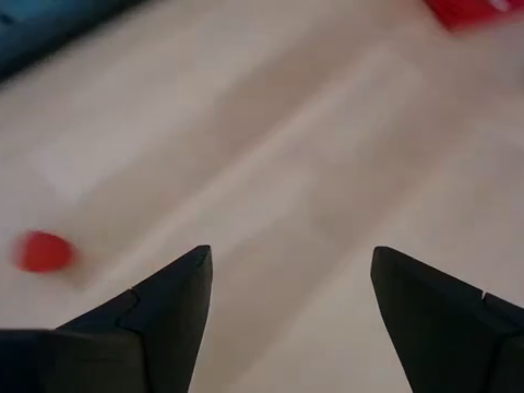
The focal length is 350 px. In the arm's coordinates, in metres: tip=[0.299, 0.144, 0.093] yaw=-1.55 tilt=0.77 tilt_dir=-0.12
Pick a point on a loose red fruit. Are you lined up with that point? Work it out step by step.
Loose red fruit: at (45, 251)
Going straight down, the gripper lands at: (244, 304)
Error right in the picture ≈ -0.110 m
Error up in the picture ≈ 0.023 m
Picture right, in the arm's axes = (cos(yaw), sin(yaw)) = (cos(-1.55), sin(-1.55)) = (0.021, -1.000)
Picture up, in the arm's axes = (-sin(yaw), cos(yaw)) = (1.000, 0.021)
Move = error right * picture right + error up * picture up = -0.110 * (0.021, -1.000) + 0.023 * (1.000, 0.021) = (0.021, 0.110) m
Goal = tip + move = (0.299, 0.144) + (0.021, 0.110) = (0.320, 0.254) m
Length of the move = sqrt(0.021^2 + 0.110^2) = 0.112 m
Lined up (within 0.02 m)? 0.112 >= 0.02, so no
